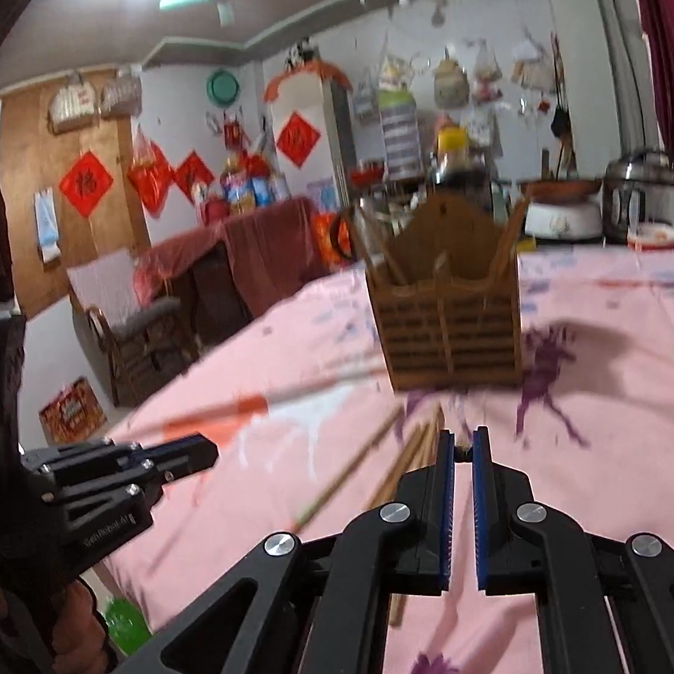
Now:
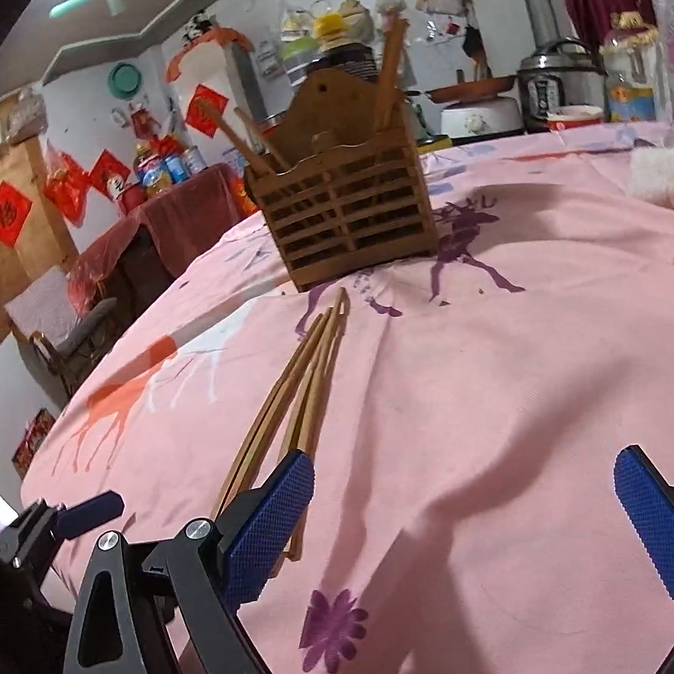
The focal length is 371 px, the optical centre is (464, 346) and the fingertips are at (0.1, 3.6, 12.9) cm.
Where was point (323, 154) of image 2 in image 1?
[441, 287]
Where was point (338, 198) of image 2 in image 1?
[446, 325]
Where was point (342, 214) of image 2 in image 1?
[447, 340]
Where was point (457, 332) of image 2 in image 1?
[534, 475]
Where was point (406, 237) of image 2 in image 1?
[498, 369]
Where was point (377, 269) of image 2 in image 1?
[470, 391]
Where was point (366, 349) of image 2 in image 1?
[460, 472]
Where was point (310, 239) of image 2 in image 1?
[414, 353]
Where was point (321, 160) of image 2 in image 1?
[439, 291]
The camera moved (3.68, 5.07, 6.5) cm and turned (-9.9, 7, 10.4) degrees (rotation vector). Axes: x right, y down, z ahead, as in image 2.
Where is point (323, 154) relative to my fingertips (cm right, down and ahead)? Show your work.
Match in image 1: (441, 287)
Lens distortion: too large to triangulate
Estimated depth ≈ 25.4 cm
Right of the camera ≈ -11.4 cm
Down from the camera ≈ -15.5 cm
From the fingertips = (right, down, depth) − fingertips = (-11.4, -15.5, 25.4) − (0.1, 3.6, 12.9) = (-11.5, -19.1, 12.5) cm
Between the fingers? no
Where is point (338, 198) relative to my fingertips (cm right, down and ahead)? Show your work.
Match in image 1: (446, 325)
Lens distortion: too large to triangulate
Estimated depth ≈ 28.0 cm
Right of the camera ≈ -10.5 cm
Down from the camera ≈ -12.4 cm
From the fingertips = (right, down, depth) − fingertips = (-10.5, -12.4, 28.0) − (0.1, 3.6, 12.9) = (-10.6, -16.0, 15.1) cm
Between the fingers? no
